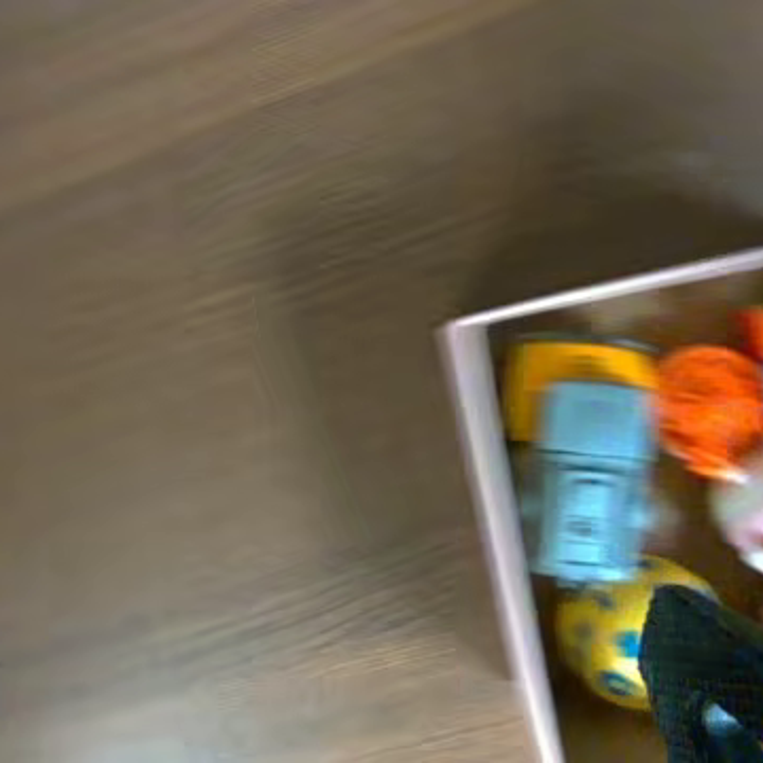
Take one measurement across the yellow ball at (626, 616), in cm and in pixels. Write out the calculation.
Real size ~ 6.4 cm
Edge pixels: (587, 683), (661, 559)
Size in pixels = sqrt((661 - 587)**2 + (683 - 559)**2) = 144 px
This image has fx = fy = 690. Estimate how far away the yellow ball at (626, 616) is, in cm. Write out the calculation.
Distance = focal length * real size / size in pixels = 690 * 6.4 / 144 = 30.7 cm
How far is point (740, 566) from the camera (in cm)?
32.6
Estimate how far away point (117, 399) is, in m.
0.37
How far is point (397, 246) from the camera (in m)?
0.34
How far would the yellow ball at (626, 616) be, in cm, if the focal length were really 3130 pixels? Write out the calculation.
Distance = focal length * real size / size in pixels = 3130 * 6.4 / 144 = 139.1 cm
